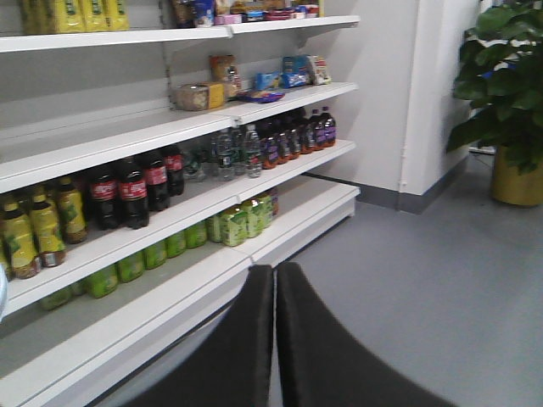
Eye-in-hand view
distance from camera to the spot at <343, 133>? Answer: ~2.44 metres.
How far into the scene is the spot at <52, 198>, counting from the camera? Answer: ~1.19 metres.
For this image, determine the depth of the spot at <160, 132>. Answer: ~1.31 metres.
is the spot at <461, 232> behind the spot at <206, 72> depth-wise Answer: Yes.
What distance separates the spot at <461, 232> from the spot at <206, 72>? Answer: ~1.43 metres.
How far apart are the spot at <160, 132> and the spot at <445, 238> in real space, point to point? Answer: ~1.44 metres.
